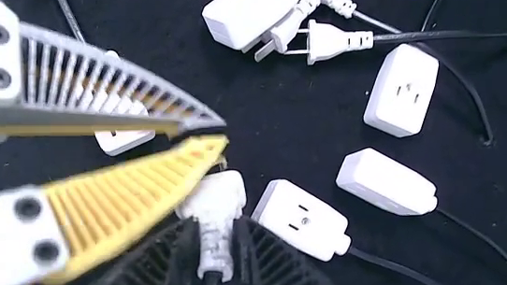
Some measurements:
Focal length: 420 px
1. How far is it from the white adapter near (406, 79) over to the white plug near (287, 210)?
0.105 m
